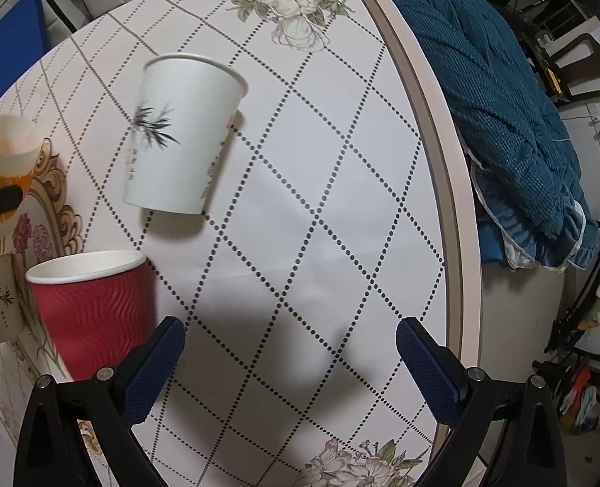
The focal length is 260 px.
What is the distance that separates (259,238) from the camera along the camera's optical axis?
17.8cm

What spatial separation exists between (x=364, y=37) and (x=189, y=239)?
24.5 centimetres

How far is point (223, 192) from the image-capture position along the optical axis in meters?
0.17

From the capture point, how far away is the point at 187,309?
17.3 centimetres

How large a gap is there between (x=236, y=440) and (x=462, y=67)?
1060 mm

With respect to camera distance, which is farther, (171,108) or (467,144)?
(467,144)

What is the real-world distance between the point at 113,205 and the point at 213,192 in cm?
8.9

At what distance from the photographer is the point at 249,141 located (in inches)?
6.92

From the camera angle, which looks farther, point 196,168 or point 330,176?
point 330,176

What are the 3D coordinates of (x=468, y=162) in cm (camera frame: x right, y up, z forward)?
(61.7, 29.3, 75.4)

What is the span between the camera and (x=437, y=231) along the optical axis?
0.630ft

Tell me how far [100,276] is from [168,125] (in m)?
0.09

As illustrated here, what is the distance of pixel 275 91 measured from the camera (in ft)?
0.58

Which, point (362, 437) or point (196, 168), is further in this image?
point (362, 437)

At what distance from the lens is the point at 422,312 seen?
7.55 inches

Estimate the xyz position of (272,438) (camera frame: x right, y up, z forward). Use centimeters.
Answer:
(-2.3, -17.5, 18.1)

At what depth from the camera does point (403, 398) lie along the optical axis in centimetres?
19.3

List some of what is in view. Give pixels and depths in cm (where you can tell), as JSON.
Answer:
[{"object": "round table", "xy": [429, 130], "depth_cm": 19.0}, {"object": "red ribbed cup", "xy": [93, 308], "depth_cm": 9.9}, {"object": "blue quilted cloth", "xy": [499, 109]}]
